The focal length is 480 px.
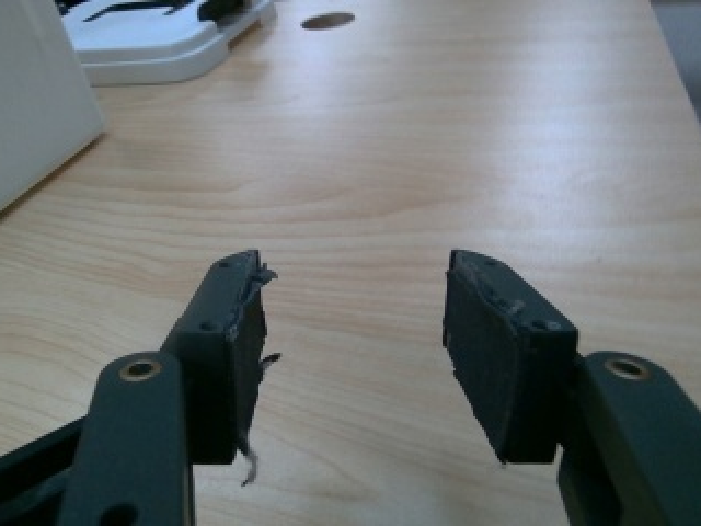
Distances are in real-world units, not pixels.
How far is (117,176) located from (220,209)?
83mm

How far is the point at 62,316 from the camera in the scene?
18.0 cm

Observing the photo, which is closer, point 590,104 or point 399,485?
point 399,485

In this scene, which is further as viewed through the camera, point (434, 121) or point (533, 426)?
point (434, 121)

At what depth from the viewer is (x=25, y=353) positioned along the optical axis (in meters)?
0.167

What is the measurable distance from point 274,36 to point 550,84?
250mm

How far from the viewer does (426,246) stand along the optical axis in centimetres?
18.7

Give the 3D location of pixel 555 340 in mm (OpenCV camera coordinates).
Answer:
(30, 12, 73)

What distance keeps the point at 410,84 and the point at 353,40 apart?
111mm

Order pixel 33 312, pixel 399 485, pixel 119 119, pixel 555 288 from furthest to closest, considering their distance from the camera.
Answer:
pixel 119 119 → pixel 33 312 → pixel 555 288 → pixel 399 485

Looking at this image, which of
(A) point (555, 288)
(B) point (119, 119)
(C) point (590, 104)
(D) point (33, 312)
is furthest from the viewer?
(B) point (119, 119)

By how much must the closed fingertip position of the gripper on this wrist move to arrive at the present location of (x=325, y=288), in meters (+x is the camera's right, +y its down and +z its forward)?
(-0.010, 0.001, 0.063)

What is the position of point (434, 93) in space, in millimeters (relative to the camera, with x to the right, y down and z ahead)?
(50, -101, 288)

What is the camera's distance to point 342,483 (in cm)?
12.3

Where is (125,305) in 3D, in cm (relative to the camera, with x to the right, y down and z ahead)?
(-8.9, 1.7, 18.1)

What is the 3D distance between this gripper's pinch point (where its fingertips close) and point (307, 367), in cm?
4.7

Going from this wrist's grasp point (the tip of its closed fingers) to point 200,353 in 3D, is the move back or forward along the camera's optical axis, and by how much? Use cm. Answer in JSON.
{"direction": "back", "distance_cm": 4.1}

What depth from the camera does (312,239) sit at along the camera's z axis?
0.198m

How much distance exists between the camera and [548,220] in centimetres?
19.0

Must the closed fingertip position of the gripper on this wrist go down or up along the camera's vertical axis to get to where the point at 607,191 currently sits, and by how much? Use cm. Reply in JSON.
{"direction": "up", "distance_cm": 3.7}

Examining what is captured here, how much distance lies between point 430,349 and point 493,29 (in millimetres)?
300

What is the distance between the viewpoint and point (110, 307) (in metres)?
0.181

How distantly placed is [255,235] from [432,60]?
0.658 feet

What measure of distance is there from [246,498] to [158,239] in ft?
0.424

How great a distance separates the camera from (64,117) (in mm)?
270

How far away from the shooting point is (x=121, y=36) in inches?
15.17
